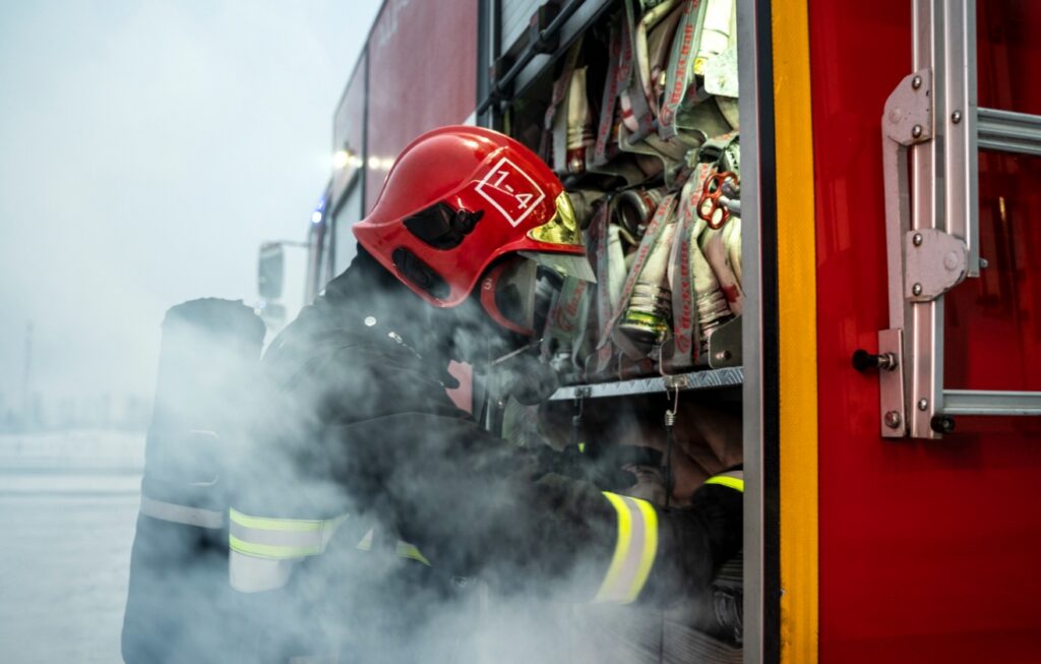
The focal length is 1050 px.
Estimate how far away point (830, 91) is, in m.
1.06
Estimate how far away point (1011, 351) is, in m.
1.10
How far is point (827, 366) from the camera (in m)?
1.04
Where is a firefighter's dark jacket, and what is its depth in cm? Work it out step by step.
Position in the image: (437, 460)
Endpoints: (266, 372), (695, 589)
Span in the image = sqrt((695 - 266)**2 + (589 - 372)**2) = 481 px
True span ~ 55.2 cm
Distance from the camera = focal length * true span / span in the image = 1050 * 55.2 / 481 = 120.5 cm
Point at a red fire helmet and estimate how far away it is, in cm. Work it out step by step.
Position in the image: (469, 216)
Endpoints: (354, 226), (572, 214)
Span in the image = sqrt((572 - 354)**2 + (226 - 214)**2) = 218 px
True span ~ 30.5 cm
Distance from the camera = focal length * true span / span in the image = 1050 * 30.5 / 218 = 146.9 cm
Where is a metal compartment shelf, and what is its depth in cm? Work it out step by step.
Position in the image: (654, 385)
Endpoints: (550, 398), (743, 374)
Span in the image = sqrt((743 - 550)**2 + (398 - 374)**2) = 194 px
True span ~ 28.3 cm
Distance from the camera = focal length * true span / span in the image = 1050 * 28.3 / 194 = 153.2 cm
